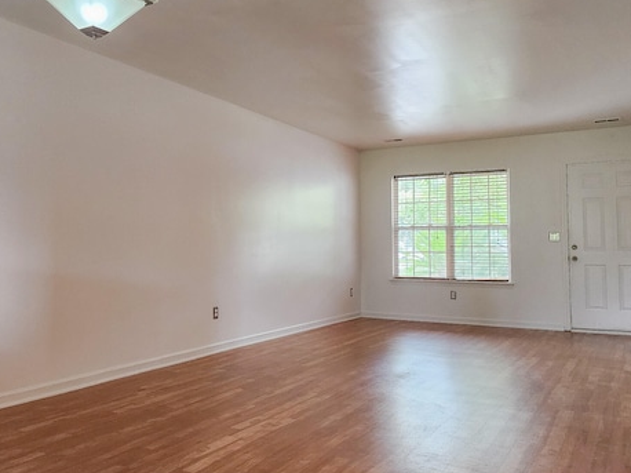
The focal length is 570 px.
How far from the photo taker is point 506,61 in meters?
4.45

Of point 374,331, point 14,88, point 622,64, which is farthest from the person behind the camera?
point 374,331

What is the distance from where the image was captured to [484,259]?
762 cm

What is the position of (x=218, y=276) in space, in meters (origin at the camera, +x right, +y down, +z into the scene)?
(-0.93, 0.38, 5.48)

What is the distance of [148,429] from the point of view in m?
3.19

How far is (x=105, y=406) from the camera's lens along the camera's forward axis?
3.64m

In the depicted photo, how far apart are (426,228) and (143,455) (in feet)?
19.1

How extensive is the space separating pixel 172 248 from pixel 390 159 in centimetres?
415

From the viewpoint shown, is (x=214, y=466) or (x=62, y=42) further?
(x=62, y=42)

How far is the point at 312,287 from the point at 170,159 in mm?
2839

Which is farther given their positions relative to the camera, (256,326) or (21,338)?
(256,326)

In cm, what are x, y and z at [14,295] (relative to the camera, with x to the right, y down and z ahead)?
(-195, 38, 367)

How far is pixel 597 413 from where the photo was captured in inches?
141

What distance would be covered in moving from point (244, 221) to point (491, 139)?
11.9 ft

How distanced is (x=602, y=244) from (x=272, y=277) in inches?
156

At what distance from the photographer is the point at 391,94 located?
5.35 meters

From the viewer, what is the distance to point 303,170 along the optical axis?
7.00m

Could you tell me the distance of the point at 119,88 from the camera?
14.6 ft

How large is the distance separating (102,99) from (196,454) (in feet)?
9.13

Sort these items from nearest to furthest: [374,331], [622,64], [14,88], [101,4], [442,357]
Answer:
[101,4]
[14,88]
[622,64]
[442,357]
[374,331]

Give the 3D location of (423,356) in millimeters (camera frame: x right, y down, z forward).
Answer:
(1007, 1117, 5415)

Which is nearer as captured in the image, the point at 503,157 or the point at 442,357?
the point at 442,357

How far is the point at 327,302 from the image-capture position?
750cm
